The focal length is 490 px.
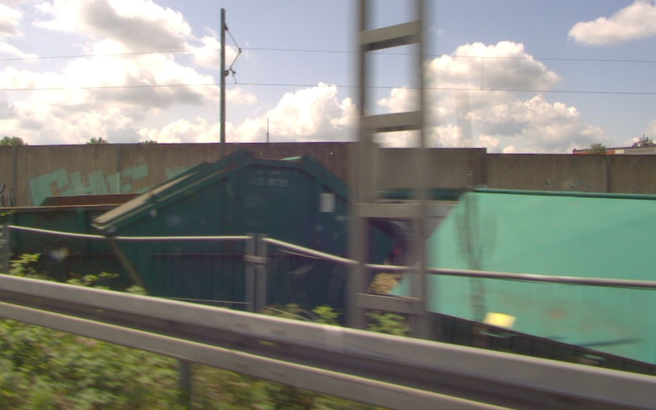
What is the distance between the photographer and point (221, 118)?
1583cm

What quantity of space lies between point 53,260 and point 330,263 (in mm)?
3900

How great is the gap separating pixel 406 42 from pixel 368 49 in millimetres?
222

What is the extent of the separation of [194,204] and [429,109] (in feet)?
10.9

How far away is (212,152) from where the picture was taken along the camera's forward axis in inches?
926

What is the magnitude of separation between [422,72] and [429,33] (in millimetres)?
161

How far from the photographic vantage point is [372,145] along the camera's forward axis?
2.25 meters

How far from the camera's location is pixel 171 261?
4723 mm

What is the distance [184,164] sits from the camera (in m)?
23.7

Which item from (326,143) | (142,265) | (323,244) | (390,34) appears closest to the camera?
(390,34)

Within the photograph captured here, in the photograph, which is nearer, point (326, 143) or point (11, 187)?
point (326, 143)

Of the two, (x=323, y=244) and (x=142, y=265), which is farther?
(x=323, y=244)

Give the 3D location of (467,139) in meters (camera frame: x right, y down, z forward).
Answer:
(0.86, -0.39, 3.03)

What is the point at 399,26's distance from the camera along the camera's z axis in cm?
216

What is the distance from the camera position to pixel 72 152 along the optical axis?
79.6 ft

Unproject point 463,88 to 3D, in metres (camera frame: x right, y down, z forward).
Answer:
(0.85, -0.70, 3.07)

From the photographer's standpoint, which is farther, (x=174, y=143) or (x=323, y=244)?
(x=174, y=143)

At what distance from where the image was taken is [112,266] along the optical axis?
648cm

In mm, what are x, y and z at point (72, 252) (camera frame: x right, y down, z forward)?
(-3492, 619, 6508)

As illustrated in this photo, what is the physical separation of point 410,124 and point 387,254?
3.96 meters

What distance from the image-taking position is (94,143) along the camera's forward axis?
24.0 m

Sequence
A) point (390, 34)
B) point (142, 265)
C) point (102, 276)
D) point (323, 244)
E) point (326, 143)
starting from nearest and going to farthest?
point (390, 34), point (142, 265), point (323, 244), point (102, 276), point (326, 143)

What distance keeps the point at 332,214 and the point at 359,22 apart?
3519 mm
